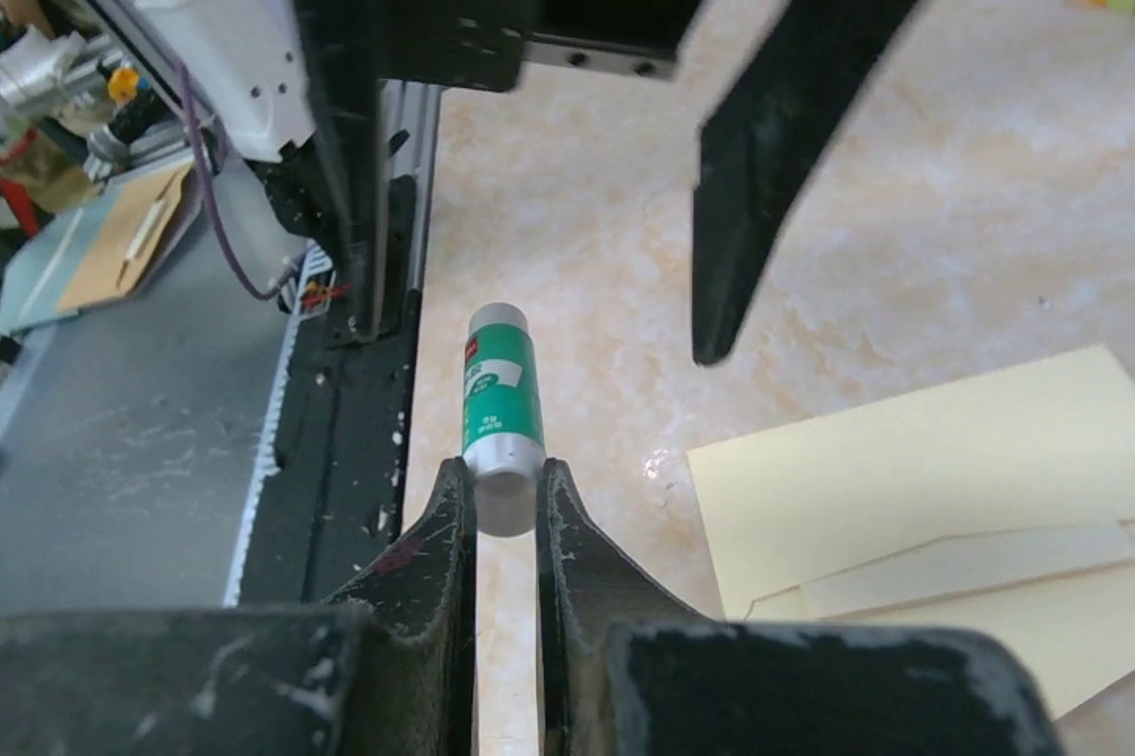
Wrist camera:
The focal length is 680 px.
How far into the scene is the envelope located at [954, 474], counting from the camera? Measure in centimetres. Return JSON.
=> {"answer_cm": 34}
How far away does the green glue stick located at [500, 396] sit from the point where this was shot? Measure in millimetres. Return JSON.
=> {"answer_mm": 159}
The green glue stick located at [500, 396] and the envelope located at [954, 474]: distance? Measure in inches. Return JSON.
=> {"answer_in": 11}
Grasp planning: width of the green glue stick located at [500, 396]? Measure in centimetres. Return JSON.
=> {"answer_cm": 2}
